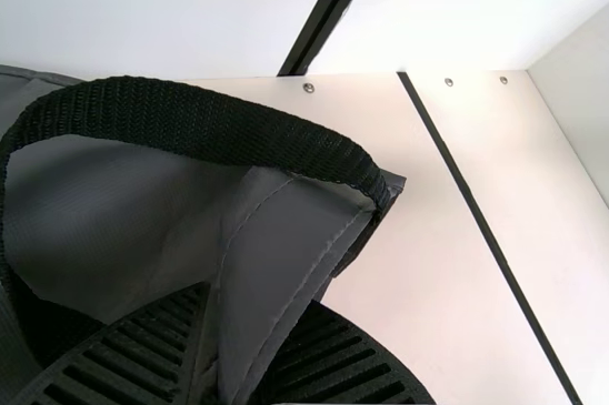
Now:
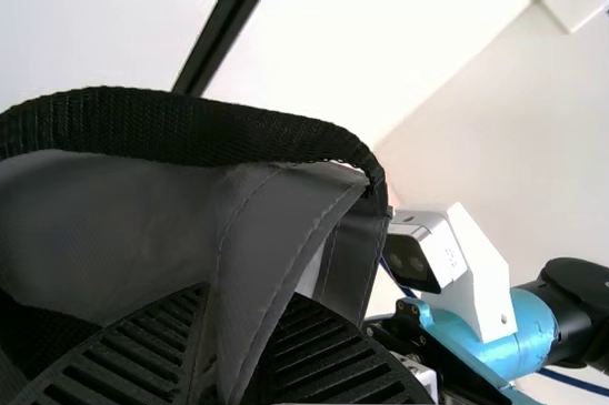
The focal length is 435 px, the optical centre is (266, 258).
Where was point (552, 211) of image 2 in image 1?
out of view
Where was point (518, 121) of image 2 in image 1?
out of view
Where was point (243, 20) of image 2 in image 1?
out of view
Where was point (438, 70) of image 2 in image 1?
out of view
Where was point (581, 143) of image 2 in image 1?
out of view
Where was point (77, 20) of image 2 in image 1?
out of view
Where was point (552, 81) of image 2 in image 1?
out of view
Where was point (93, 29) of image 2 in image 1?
out of view
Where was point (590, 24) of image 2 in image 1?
out of view
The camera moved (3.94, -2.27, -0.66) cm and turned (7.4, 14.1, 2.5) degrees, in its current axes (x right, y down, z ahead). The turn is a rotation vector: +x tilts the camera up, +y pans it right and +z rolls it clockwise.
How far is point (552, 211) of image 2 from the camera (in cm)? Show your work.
Same point in image 1: out of view, so can't triangulate
Estimated depth ≈ 67.6 cm
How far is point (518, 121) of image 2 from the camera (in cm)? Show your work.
Same point in image 1: out of view, so can't triangulate
Estimated depth ≈ 68.7 cm
